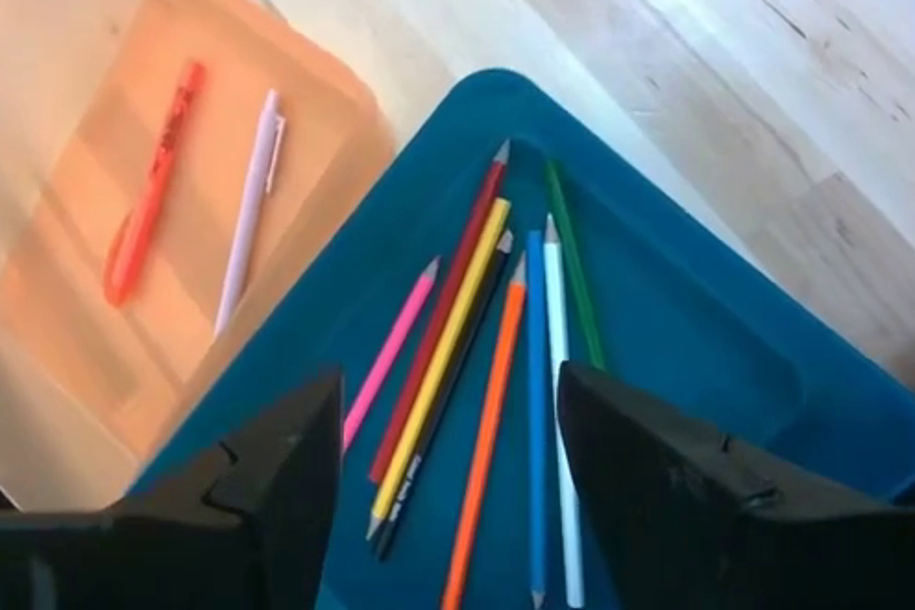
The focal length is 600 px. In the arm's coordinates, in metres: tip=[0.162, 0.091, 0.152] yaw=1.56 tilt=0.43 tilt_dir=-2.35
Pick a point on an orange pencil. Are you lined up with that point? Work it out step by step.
Orange pencil: at (505, 348)
Going straight down, the gripper lands at: (531, 299)
Offset right in the picture ≈ -0.011 m
Offset up in the picture ≈ -0.022 m
Picture right, in the arm's axes = (cos(yaw), sin(yaw)) = (cos(1.56), sin(1.56)) = (0.011, 1.000)
Picture up, in the arm's axes = (-sin(yaw), cos(yaw)) = (-1.000, 0.011)
Move = offset right * picture right + offset up * picture up = -0.011 * (0.011, 1.000) + (-0.022) * (-1.000, 0.011) = (0.022, -0.011) m
Goal = tip + move = (0.162, 0.091) + (0.022, -0.011) = (0.184, 0.080) m
Length of the move = sqrt(0.022^2 + (-0.011)^2) = 0.025 m
Lined up (within 0.02 m)? 0.025 >= 0.02, so no
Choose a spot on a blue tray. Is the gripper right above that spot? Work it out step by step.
Blue tray: at (718, 344)
Going straight down, the gripper lands at: (531, 299)
Offset right in the picture ≈ 0.076 m
Offset up in the picture ≈ -0.018 m
Picture right, in the arm's axes = (cos(yaw), sin(yaw)) = (cos(1.56), sin(1.56)) = (0.011, 1.000)
Picture up, in the arm's axes = (-sin(yaw), cos(yaw)) = (-1.000, 0.011)
Move = offset right * picture right + offset up * picture up = 0.076 * (0.011, 1.000) + (-0.018) * (-1.000, 0.011) = (0.019, 0.076) m
Goal = tip + move = (0.162, 0.091) + (0.019, 0.076) = (0.181, 0.167) m
Length of the move = sqrt(0.019^2 + 0.076^2) = 0.078 m
Lined up (within 0.02 m)? 0.078 >= 0.02, so no
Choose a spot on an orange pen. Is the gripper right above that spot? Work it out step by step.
Orange pen: at (130, 241)
Going straight down, the gripper lands at: (531, 299)
Offset right in the picture ≈ -0.215 m
Offset up in the picture ≈ 0.026 m
Picture right, in the arm's axes = (cos(yaw), sin(yaw)) = (cos(1.56), sin(1.56)) = (0.011, 1.000)
Picture up, in the arm's axes = (-sin(yaw), cos(yaw)) = (-1.000, 0.011)
Move = offset right * picture right + offset up * picture up = -0.215 * (0.011, 1.000) + 0.026 * (-1.000, 0.011) = (-0.028, -0.215) m
Goal = tip + move = (0.162, 0.091) + (-0.028, -0.215) = (0.134, -0.124) m
Length of the move = sqrt((-0.028)^2 + (-0.215)^2) = 0.217 m
Lined up (within 0.02 m)? 0.217 >= 0.02, so no
